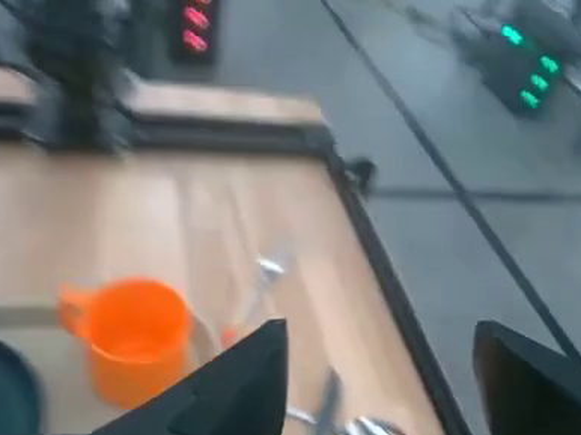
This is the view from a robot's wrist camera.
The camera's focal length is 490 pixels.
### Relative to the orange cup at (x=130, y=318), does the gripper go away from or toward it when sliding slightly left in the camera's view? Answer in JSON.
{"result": "toward"}

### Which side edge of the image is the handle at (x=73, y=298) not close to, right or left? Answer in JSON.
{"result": "right"}

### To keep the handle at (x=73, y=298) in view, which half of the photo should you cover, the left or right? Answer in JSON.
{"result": "right"}

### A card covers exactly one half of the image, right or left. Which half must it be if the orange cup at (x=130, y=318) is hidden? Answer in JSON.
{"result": "left"}

